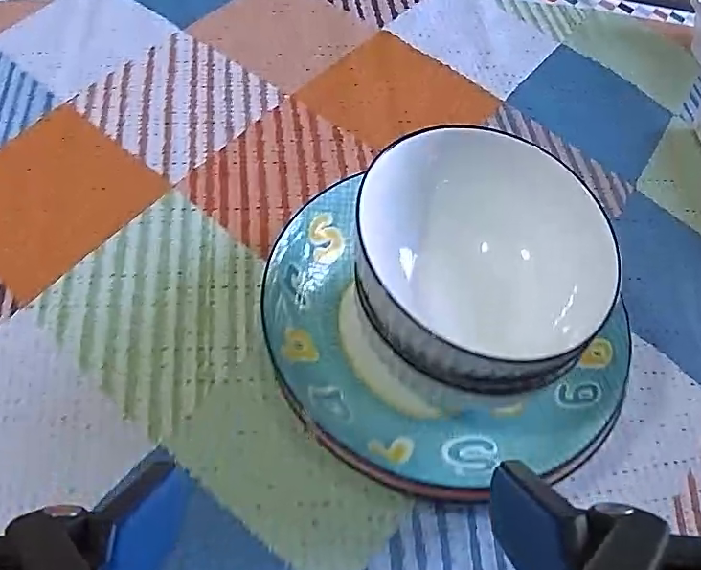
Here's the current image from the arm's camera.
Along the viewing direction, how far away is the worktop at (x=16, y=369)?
Seen from the camera, the worktop at (x=16, y=369) lies at a depth of 371 millimetres.
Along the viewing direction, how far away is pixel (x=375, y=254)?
Seen from the camera, pixel (x=375, y=254) lies at a depth of 289 millimetres.
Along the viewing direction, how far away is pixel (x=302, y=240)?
Seen from the camera, pixel (x=302, y=240) lies at a depth of 390 millimetres.
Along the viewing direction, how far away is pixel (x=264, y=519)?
Seen from the camera, pixel (x=264, y=519) lies at a depth of 342 millimetres.
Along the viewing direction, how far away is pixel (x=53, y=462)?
Seen from the camera, pixel (x=53, y=462) lies at a depth of 343 millimetres.
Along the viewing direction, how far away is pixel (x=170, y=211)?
Seen from the camera, pixel (x=170, y=211) lies at a depth of 448 millimetres.
